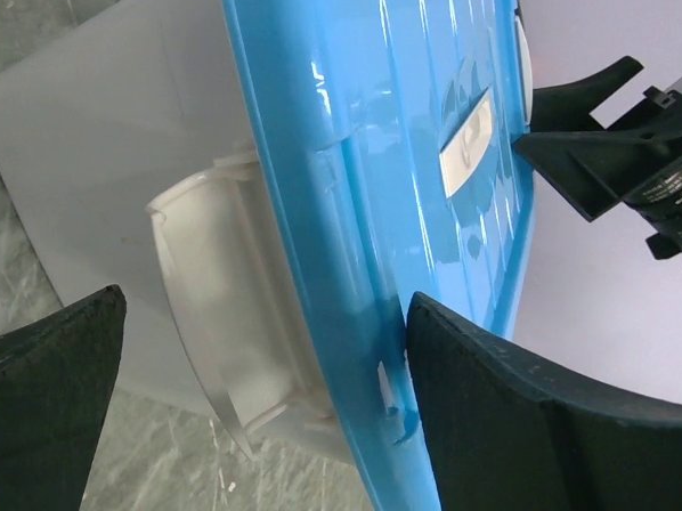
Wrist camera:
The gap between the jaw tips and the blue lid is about 79 millimeters.
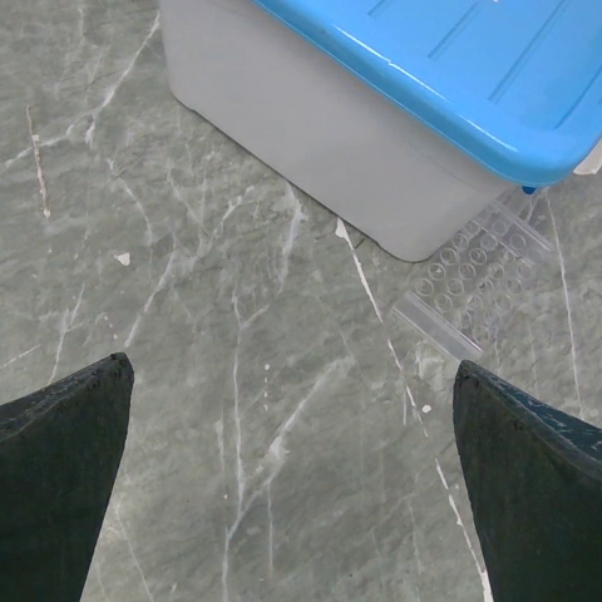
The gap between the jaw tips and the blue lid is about 255 millimeters.
